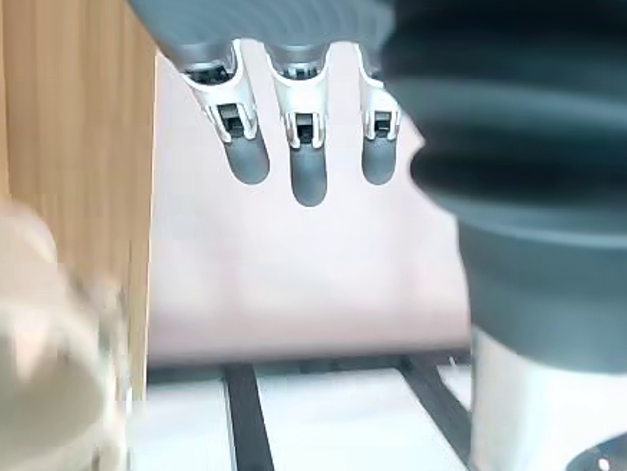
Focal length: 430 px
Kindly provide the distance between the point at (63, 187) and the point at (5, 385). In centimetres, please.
approximately 12.1 centimetres
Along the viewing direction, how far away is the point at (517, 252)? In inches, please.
approximately 2.4 inches
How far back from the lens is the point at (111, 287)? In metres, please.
approximately 0.258 metres
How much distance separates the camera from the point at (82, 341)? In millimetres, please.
approximately 145 millimetres
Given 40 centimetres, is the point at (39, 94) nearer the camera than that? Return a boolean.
true
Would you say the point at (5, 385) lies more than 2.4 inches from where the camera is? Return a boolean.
true
